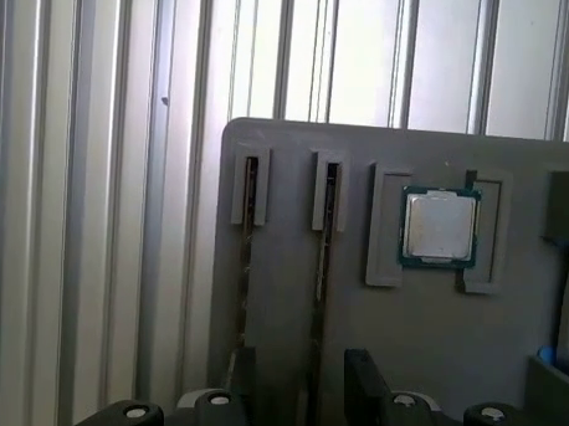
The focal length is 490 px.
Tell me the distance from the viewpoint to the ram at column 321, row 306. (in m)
It's 0.239 m away.
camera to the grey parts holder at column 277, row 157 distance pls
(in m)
0.234 m from the camera.
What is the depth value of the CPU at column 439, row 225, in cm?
22.8 cm from the camera.
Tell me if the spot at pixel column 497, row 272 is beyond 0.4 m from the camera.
no
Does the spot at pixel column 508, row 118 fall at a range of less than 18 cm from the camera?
no
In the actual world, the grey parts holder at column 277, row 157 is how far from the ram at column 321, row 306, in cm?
Approximately 7.5 cm.
